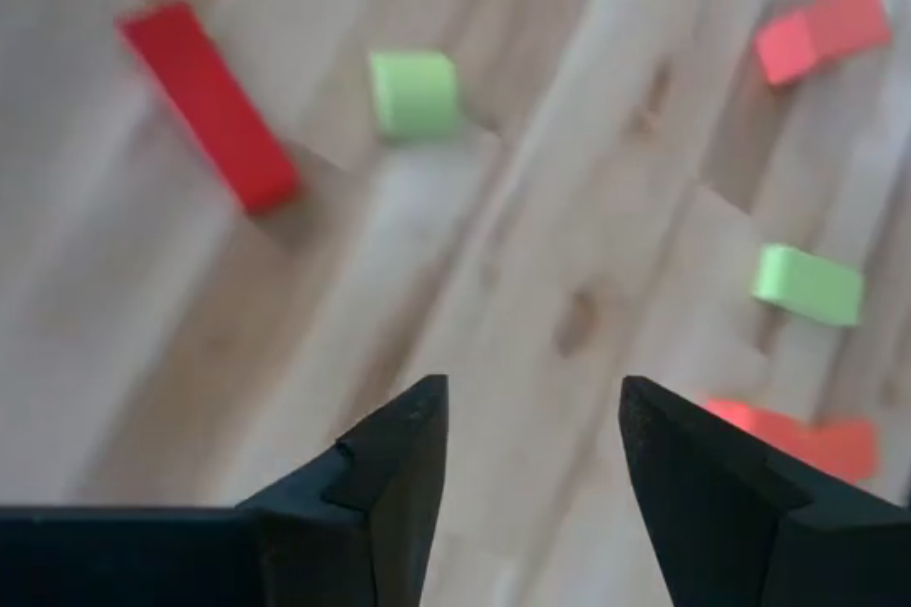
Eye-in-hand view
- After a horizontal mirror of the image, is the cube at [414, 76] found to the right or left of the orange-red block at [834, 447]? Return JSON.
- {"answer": "right"}
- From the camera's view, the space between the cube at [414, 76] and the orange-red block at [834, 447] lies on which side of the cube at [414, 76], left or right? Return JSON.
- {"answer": "right"}
